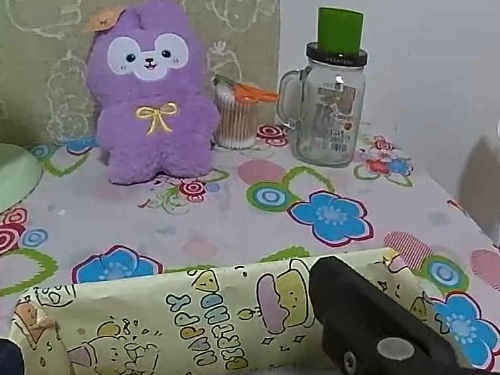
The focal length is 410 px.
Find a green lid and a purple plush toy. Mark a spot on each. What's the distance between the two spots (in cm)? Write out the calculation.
Green lid: pixel (338, 24), depth ≈ 38.0 cm
Purple plush toy: pixel (146, 66), depth ≈ 41.5 cm
Difference across the image ≈ 21.1 cm
Depth difference = 41.5 − 38.0 = 3.5 cm
Straight-line distance = √(difference across the image² + depth difference²) = √(21.1² + 3.5²) = 21.4 cm
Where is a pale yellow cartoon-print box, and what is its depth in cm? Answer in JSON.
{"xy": [198, 324], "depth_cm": 20.0}
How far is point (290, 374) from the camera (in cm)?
23.0
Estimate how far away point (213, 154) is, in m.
0.461
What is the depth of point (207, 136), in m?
0.447
